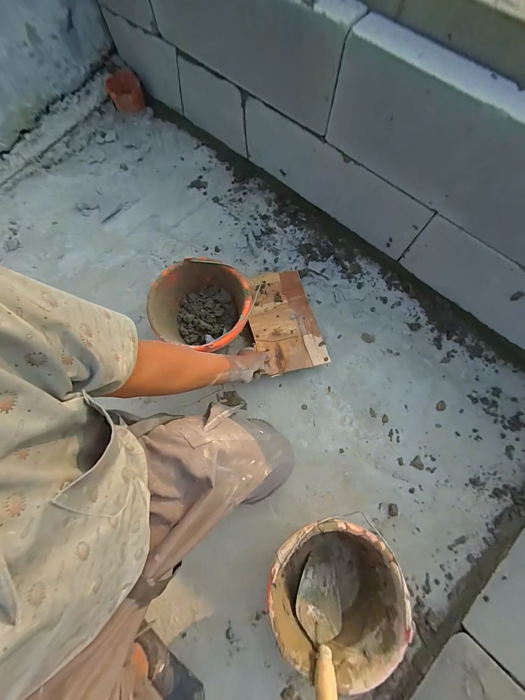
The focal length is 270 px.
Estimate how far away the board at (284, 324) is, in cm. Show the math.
Endpoints: (263, 273), (300, 370)
Physical size ≈ 29.1 cm
Size in pixels = sqrt((300 - 263)^2 + (370 - 273)^2) = 104 px
Distance from the camera = focal length * physical size / size in pixels = 270 * 29.1 / 104 = 75.5 cm
